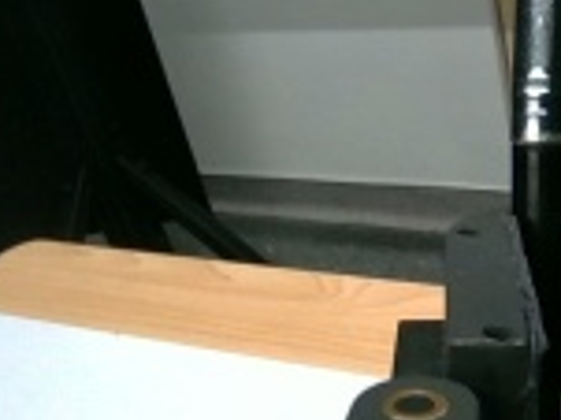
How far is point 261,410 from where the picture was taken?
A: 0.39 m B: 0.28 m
A

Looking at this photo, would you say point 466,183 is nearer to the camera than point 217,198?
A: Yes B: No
A

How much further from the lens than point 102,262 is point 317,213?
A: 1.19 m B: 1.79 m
A

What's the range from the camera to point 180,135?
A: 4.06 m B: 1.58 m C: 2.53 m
B

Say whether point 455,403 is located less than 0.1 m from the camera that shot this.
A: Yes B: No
A

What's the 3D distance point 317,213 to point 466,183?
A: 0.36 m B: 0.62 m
A

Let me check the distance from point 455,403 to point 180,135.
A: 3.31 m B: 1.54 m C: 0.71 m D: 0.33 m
B

